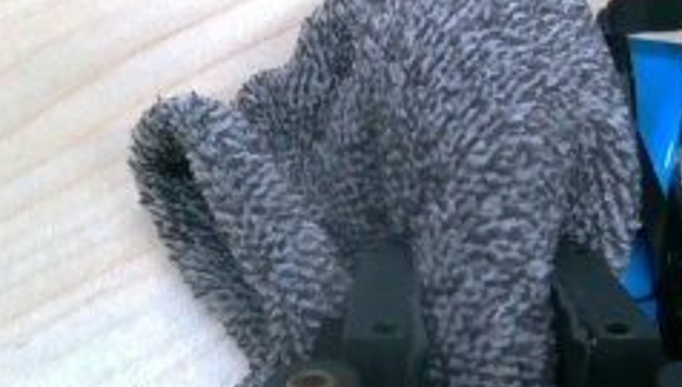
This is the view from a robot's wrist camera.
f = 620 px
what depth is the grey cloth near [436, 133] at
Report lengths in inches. Estimated at 3.3 in.
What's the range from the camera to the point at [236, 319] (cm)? I'd say 10.7 cm.
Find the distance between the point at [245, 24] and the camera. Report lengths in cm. It's roughly 14.7 cm from the lens.
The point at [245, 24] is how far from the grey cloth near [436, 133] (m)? I get 0.078 m.
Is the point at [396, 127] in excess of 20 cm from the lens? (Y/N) N
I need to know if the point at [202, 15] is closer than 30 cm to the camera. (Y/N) Y
